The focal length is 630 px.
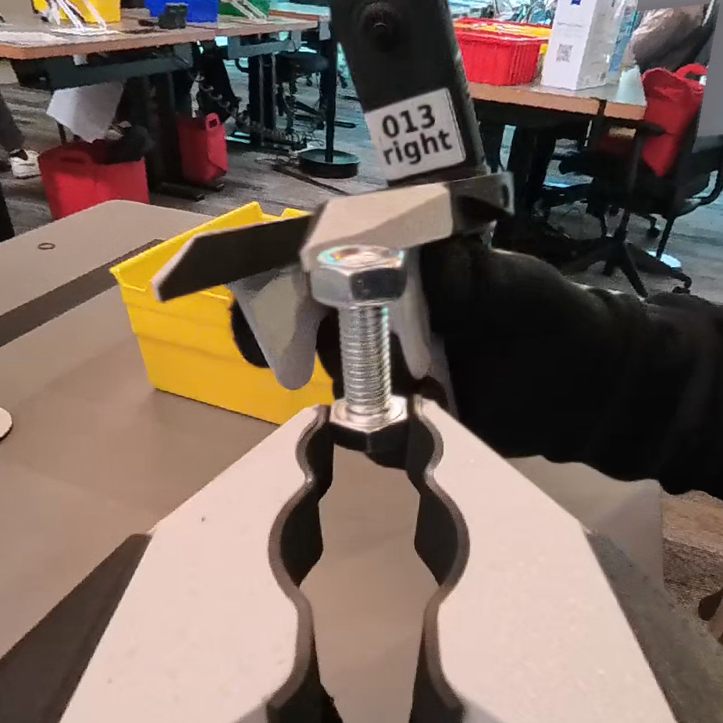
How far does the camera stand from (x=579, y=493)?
0.447m

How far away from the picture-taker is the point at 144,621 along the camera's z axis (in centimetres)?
7.5

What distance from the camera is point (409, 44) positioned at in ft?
0.910

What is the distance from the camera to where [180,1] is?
128.47 inches

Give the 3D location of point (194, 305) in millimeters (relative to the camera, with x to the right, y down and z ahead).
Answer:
(-118, -33, 459)

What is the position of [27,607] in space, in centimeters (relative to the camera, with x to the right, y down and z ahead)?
(-18.4, 13.7, 32.9)

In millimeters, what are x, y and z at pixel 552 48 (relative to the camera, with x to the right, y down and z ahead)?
(504, -790, 1839)

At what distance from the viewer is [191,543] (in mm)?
89

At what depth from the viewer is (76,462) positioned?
0.442 m

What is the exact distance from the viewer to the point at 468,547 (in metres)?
0.088

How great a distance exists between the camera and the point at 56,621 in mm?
75

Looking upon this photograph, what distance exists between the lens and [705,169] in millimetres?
2464

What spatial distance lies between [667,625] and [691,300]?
296 millimetres
